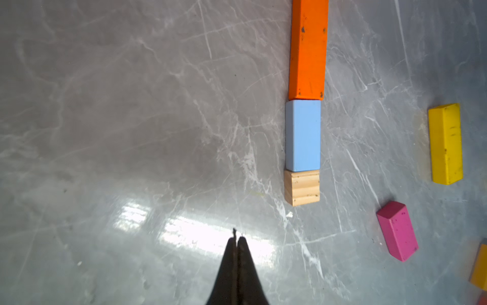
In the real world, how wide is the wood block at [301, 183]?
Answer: about 3.3 centimetres
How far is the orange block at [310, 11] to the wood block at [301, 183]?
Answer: about 14.1 centimetres
